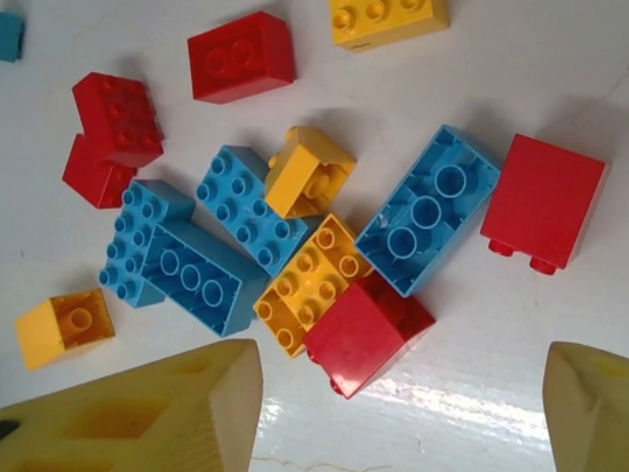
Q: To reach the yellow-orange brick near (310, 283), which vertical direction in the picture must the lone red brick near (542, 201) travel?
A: down
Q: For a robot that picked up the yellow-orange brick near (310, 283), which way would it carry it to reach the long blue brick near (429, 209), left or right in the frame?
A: right
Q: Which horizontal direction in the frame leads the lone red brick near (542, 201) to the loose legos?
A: left
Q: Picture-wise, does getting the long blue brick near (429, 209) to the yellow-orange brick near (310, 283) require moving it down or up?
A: down
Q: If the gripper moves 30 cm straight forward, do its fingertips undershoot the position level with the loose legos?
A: no
